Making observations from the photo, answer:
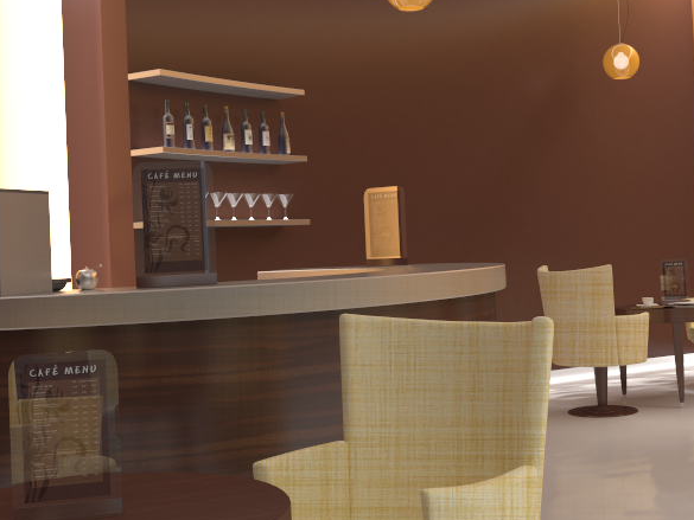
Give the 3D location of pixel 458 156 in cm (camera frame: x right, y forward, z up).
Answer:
(89, 830, 82)

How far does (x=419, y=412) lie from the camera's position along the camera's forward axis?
9.47 ft

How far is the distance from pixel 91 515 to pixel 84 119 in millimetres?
5480

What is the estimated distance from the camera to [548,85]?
8775 mm

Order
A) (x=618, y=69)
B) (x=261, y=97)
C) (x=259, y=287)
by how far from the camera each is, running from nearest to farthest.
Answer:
(x=259, y=287) < (x=261, y=97) < (x=618, y=69)

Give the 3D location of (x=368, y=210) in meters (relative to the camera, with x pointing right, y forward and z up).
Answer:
(0.11, 5.59, 0.26)

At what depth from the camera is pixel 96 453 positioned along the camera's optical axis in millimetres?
2217

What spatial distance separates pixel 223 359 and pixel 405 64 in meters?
5.05

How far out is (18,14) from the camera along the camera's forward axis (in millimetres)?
6529

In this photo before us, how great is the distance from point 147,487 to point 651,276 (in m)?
7.49

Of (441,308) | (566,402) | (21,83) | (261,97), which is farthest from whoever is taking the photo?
(566,402)

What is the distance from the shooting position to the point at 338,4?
7.63m

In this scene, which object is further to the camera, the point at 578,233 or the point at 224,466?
the point at 578,233

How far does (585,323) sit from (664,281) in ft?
3.51

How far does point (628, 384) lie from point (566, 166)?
1.91 m

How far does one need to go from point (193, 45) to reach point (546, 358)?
4745 mm

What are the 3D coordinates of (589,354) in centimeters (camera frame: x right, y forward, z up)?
(159, 683, -62)

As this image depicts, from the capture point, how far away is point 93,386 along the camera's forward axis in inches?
87.2

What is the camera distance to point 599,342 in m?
6.79

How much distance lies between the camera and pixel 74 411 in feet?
7.25

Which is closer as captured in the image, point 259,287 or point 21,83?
point 259,287

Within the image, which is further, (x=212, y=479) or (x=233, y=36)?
(x=233, y=36)

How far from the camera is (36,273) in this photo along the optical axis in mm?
3577
